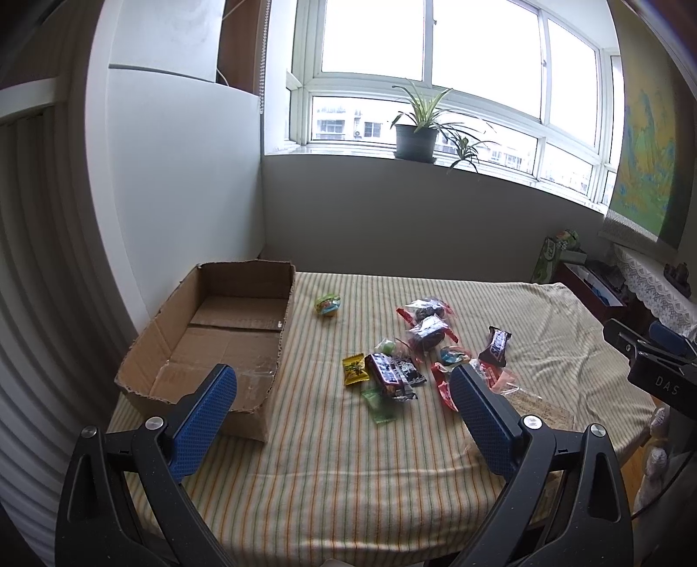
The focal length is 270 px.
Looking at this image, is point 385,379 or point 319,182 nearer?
point 385,379

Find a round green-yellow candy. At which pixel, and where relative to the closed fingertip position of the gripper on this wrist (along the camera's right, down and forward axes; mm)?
(327, 304), offset (-22, -14, 262)

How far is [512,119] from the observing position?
47.15 inches

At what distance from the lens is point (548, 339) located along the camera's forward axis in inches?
13.97

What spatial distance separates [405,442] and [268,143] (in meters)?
0.886

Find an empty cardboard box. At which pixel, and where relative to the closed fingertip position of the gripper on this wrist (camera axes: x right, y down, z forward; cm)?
(226,331), offset (-16.2, 2.3, 21.5)

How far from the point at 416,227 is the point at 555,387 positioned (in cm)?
69.8

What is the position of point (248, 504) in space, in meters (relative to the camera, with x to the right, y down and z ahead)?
(-0.080, 0.182, 0.163)

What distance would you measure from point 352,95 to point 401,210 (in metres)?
0.928

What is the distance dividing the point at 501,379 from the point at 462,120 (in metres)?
1.600

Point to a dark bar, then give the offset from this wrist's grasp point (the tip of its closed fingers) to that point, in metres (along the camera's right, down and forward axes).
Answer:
[385,374], offset (0.046, 0.057, 0.151)

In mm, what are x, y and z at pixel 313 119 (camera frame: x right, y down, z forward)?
(-173, -990, 1327)

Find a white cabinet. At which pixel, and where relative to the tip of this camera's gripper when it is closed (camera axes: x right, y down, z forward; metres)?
(174, 174), offset (-0.272, -0.221, 0.212)

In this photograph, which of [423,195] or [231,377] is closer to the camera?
[231,377]

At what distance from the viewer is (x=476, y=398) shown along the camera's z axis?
8.2 cm

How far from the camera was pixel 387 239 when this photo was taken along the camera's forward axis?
0.899 m

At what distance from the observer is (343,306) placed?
414 millimetres

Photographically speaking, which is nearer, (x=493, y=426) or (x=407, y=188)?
(x=493, y=426)

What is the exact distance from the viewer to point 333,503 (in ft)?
0.566

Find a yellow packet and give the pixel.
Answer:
[353,370]

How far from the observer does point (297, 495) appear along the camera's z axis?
17.7 cm

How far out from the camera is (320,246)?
91.5cm
